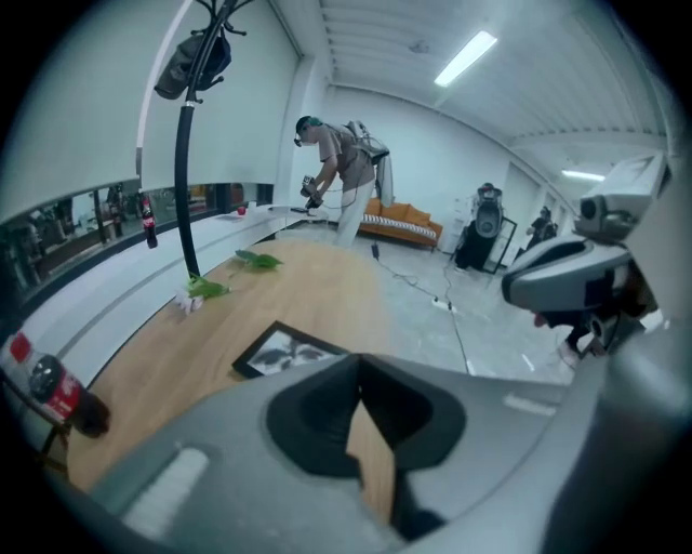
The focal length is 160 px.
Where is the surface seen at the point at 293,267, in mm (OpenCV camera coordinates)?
(-176, -21, 472)

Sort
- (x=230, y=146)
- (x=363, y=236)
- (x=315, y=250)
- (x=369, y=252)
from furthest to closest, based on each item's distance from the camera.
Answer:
1. (x=363, y=236)
2. (x=369, y=252)
3. (x=230, y=146)
4. (x=315, y=250)

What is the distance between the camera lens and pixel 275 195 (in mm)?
2012

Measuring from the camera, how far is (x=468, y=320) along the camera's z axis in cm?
114.3

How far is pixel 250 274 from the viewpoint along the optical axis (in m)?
0.399

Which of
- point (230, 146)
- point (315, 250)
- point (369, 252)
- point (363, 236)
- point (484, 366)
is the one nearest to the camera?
point (315, 250)

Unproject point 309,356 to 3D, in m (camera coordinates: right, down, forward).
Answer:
(-0.067, 0.130, 0.236)

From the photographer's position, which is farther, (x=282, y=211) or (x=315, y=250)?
(x=282, y=211)

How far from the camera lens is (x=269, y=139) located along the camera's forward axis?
1.466 meters

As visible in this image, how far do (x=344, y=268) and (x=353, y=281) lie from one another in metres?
0.079

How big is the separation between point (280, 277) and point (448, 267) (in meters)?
2.387

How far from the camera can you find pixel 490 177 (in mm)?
2396

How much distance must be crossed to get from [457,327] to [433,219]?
2.497m

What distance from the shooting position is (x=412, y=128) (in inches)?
87.93

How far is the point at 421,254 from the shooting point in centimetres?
244.8

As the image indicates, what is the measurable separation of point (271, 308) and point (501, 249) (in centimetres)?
362.9

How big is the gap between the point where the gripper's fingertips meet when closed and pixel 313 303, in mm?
259

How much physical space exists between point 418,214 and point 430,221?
29.1cm

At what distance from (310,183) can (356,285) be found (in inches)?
46.13

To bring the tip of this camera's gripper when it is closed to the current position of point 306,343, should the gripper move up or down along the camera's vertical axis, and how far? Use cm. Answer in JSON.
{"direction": "down", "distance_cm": 6.3}

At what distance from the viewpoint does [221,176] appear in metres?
1.004

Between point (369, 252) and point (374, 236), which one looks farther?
point (374, 236)

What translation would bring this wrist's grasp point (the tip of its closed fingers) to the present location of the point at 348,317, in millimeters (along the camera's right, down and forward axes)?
(-15, 36, 221)

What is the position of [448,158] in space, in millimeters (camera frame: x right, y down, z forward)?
(1797, -2175, 2385)

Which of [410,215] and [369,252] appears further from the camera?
[410,215]

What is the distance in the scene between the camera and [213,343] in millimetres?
208

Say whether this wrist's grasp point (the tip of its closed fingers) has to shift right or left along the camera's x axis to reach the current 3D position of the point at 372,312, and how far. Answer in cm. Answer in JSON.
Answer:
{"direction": "right", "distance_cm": 3.8}
